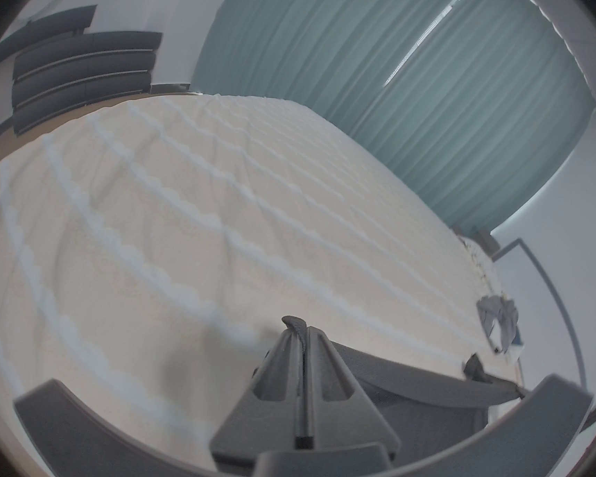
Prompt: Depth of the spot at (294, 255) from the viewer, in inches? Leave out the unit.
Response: 8.0

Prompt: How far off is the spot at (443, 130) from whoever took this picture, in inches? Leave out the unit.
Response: 39.4

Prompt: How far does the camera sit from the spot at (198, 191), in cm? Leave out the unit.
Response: 19.1

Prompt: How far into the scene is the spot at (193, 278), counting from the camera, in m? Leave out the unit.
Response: 0.133

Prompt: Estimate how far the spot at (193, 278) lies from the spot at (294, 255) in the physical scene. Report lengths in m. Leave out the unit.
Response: 0.107

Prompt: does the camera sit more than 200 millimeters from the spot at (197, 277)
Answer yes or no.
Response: No.

